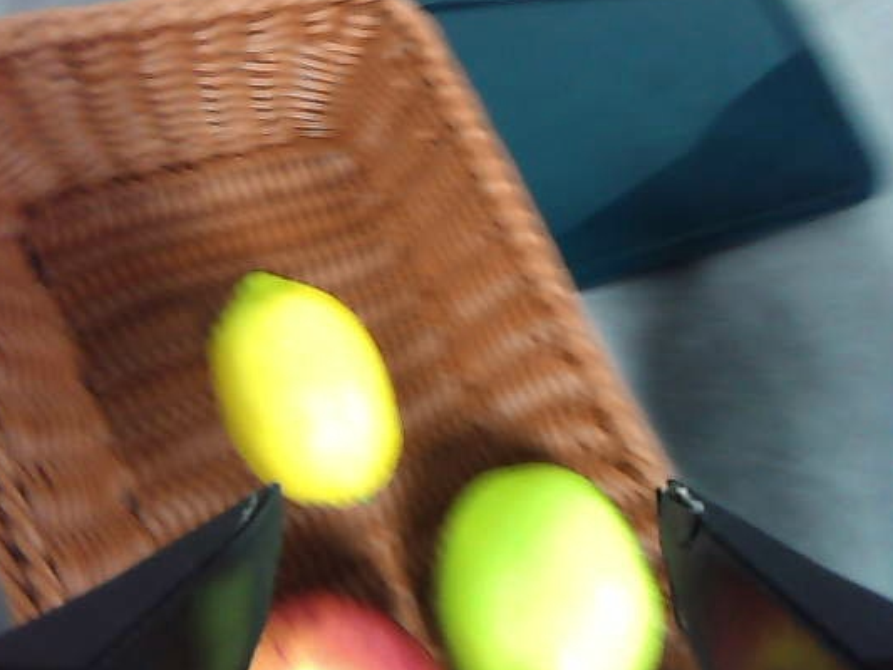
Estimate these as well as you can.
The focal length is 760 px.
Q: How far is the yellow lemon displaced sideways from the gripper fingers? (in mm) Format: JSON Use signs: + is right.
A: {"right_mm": -52}
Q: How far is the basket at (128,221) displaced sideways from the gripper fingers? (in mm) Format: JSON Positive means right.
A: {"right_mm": -130}
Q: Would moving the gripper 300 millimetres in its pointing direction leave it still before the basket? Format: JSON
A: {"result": false}
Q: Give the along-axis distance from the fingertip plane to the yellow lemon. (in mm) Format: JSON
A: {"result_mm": 102}
